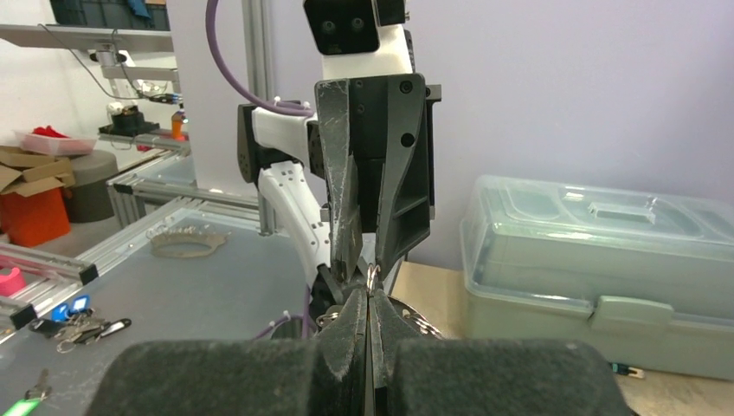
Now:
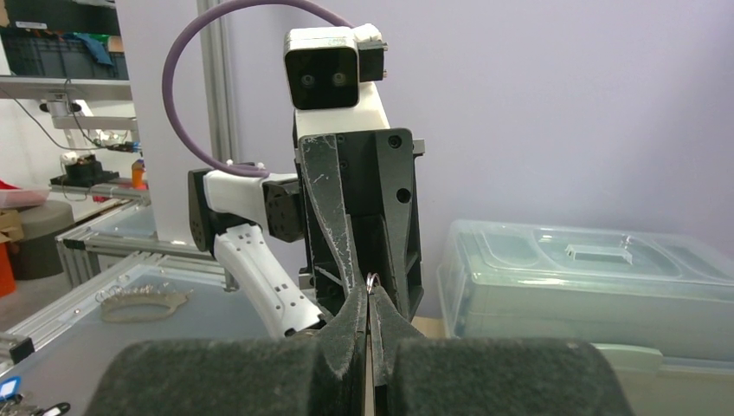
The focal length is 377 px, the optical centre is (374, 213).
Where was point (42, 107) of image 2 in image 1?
[92, 56]
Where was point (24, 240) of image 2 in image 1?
[76, 186]
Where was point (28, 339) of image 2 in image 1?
[93, 265]
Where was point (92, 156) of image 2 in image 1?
[135, 107]
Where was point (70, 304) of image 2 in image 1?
[124, 239]
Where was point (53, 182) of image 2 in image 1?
[101, 131]
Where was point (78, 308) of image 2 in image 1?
[131, 242]
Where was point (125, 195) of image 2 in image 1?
[166, 145]
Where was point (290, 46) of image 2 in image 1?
moved
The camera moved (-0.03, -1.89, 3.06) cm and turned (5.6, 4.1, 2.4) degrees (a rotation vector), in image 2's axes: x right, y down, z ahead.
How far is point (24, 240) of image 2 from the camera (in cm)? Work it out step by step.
In image 1: (76, 186)
Lens distortion: small
With the camera's turn undone = (76, 186) rotated by (-5.6, -4.1, -2.4) degrees = (30, 236)
Parallax in x = 30 - 24 = 6 px, too small to triangulate
Depth by eye ≈ 199.4 cm
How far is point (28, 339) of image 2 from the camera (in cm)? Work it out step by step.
In image 1: (93, 265)
Lens distortion: small
With the camera's turn undone = (93, 265) rotated by (-5.6, -4.1, -2.4) degrees = (45, 321)
Parallax in y = 321 - 339 = -18 px
Pixels from centre = 321 - 213 = 108 px
Depth = (focal length · move down - pixels from centre · move ahead) / parallax = (377 · (-1.89) - 108 · 3.06) / (-18) = (-712.53 - 330.48) / (-18) = -1043.01 / (-18) = 57.9 cm
